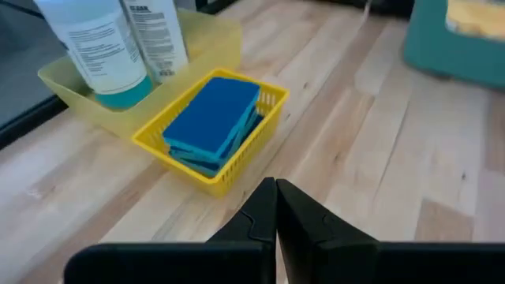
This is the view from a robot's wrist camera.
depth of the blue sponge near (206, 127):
0.259 m
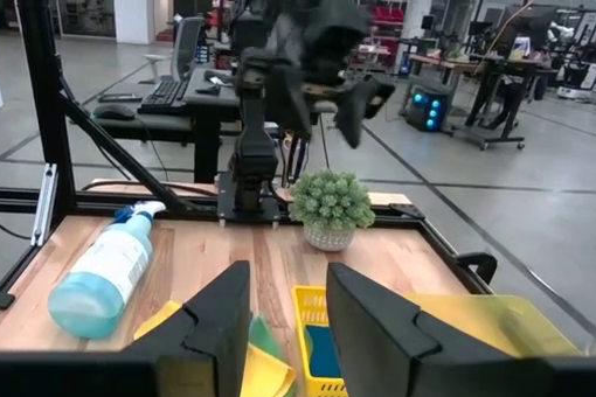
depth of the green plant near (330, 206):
0.646 m
